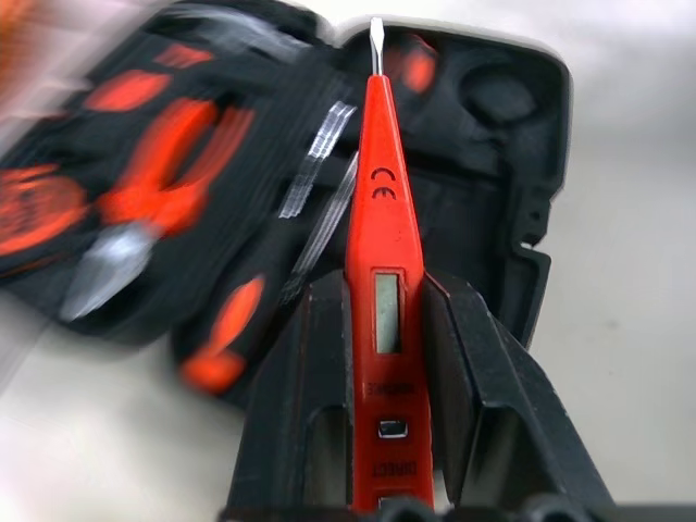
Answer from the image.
Find the real distance, not the image one, between the spot at pixel column 442, row 65 and the spot at pixel column 476, row 446. Answer: 23.7 centimeters.
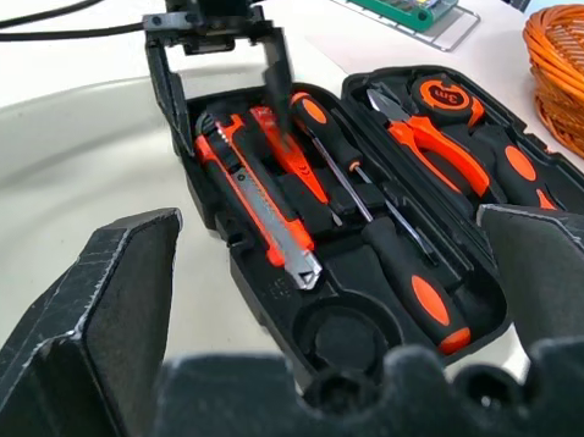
Find the real distance, not the image one, between the spot at pixel column 372, row 73 and the spot at pixel column 259, row 172. Answer: 16.5 centimeters.
